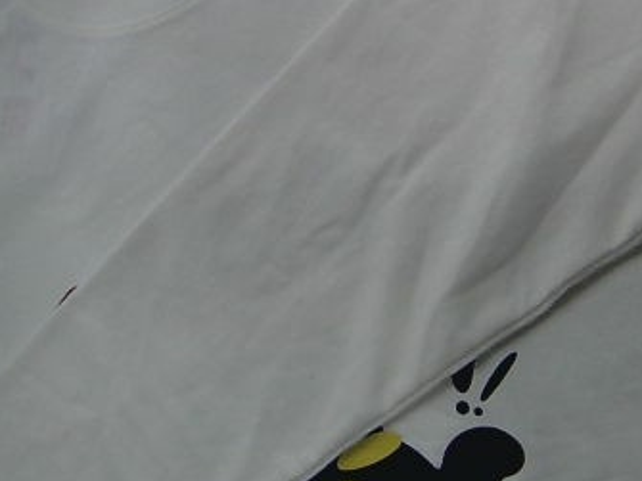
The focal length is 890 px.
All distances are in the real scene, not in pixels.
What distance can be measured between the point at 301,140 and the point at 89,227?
4.66 inches

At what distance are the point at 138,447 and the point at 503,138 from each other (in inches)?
8.17

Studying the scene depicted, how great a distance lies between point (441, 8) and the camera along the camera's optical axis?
1.201 feet

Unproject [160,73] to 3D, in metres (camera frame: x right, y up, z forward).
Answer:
(-0.078, 0.081, 0.421)

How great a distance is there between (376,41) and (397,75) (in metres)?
0.019

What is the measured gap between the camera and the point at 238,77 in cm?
40.3

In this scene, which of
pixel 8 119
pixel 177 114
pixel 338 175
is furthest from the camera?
pixel 8 119

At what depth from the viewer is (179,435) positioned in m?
0.391

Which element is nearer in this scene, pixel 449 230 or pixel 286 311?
pixel 449 230

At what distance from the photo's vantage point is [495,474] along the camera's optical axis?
336 mm

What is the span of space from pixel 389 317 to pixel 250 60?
13.5 cm

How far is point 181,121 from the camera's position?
0.413m

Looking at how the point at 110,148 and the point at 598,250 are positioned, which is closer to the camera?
the point at 598,250

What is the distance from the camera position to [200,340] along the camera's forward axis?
15.45 inches

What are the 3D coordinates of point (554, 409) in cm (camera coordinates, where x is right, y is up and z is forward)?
(8.3, -6.0, 32.9)

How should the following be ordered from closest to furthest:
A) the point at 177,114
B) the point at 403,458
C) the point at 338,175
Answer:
1. the point at 403,458
2. the point at 338,175
3. the point at 177,114

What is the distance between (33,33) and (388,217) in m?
0.226

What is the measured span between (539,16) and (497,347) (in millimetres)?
130

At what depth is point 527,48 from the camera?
350mm

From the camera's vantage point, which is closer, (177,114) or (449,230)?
(449,230)

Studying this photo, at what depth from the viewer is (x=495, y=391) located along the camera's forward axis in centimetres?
33.8

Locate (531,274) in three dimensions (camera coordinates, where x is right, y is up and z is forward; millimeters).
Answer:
(78, -12, 336)

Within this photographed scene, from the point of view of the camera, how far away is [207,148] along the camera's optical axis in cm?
40.5
